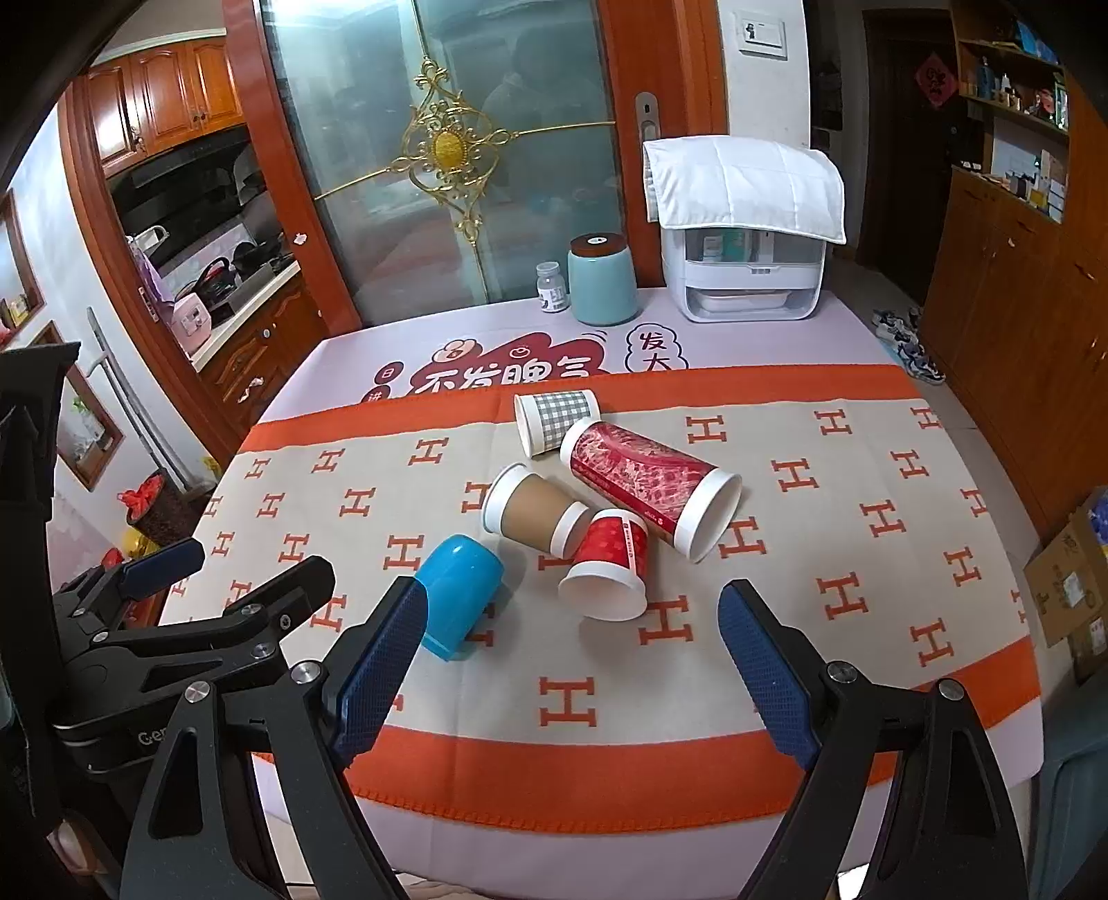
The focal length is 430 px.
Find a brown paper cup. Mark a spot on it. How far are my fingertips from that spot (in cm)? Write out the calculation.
Where the fingertips would meet: at (576, 593), depth ≈ 12.9 cm
Brown paper cup: at (528, 507), depth ≈ 38.8 cm
Forward = object depth − fingertip depth = 38.8 − 12.9 = 25.9 cm
Right of the fingertips ≈ -4.1 cm
Down from the fingertips ≈ -0.7 cm
Straight-line distance = √(forward² + right² + down²) = √(25.9² + (-4.1)² + (-0.7)²) = 26.2 cm
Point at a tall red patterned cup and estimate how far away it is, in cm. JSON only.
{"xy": [678, 491], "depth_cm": 35.2}
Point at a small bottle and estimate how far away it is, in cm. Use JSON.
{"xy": [552, 286], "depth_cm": 70.8}
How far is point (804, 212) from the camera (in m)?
0.465
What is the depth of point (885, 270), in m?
2.434
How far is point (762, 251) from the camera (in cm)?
55.7
